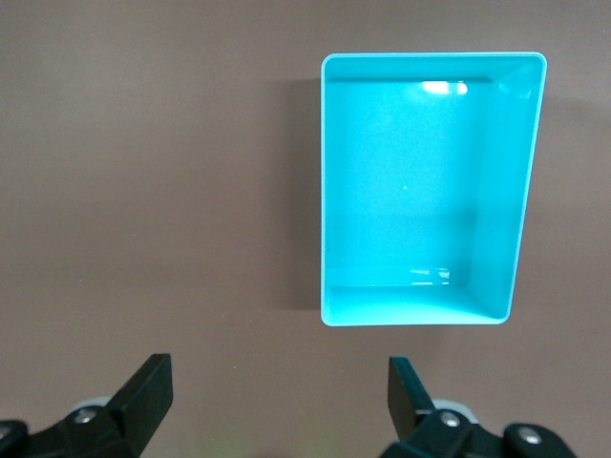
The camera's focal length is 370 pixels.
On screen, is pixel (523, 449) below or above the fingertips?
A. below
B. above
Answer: A.
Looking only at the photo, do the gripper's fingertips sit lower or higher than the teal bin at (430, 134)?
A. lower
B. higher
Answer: A.
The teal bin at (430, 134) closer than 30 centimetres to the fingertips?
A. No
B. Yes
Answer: A.
